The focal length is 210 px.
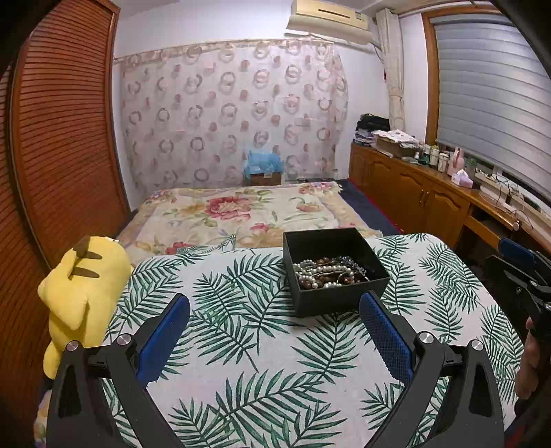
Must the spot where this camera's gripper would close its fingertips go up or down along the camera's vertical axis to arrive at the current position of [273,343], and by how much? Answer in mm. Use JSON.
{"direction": "down", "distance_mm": 98}

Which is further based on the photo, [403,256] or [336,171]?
[336,171]

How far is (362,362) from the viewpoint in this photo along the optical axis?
0.669 ft

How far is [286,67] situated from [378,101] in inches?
43.10

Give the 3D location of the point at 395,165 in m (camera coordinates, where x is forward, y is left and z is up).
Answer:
(1.501, -1.009, 0.580)

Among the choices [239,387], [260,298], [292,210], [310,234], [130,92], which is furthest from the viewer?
[130,92]

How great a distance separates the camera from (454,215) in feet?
3.240

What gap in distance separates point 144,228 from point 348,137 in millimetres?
2127

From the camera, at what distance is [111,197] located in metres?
0.895

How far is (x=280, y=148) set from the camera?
2.015m

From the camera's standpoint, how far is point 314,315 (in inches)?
10.45

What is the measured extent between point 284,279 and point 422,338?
0.272 m

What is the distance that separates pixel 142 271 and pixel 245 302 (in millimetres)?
211

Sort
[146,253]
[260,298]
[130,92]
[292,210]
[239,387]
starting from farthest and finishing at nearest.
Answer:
[130,92] > [292,210] > [146,253] > [260,298] > [239,387]

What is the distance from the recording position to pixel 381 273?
10.61 inches

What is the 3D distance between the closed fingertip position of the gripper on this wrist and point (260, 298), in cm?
17.5

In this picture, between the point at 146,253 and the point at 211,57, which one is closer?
the point at 146,253

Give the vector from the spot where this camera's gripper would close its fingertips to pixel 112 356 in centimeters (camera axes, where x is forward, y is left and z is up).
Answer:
(-8.1, 5.9, -0.9)

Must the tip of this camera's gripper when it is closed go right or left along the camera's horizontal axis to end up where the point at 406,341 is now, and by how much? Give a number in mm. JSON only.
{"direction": "right", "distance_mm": 52}

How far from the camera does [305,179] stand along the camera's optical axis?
7.183 ft

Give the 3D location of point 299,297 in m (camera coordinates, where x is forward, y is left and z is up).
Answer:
(0.237, -0.028, -0.072)

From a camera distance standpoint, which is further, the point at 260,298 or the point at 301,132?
the point at 301,132

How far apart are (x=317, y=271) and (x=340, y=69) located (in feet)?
7.477

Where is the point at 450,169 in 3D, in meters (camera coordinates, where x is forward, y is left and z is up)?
(1.137, -1.326, 0.491)

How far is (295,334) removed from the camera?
24.5 cm

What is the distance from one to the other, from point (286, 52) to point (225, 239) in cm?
189.5

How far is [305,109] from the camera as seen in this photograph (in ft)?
5.990
